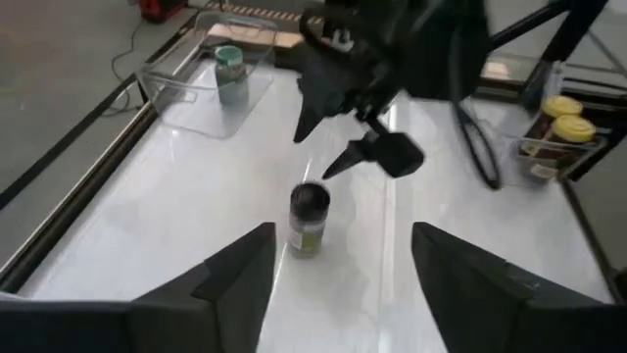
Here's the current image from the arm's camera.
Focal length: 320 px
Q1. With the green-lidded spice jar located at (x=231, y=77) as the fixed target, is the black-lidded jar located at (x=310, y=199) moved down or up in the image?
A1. up

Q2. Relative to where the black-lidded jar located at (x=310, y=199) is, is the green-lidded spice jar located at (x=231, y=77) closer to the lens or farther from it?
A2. farther

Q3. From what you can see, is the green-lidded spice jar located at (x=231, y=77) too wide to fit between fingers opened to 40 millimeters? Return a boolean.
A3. true

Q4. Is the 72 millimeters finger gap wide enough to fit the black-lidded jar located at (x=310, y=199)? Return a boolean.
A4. true

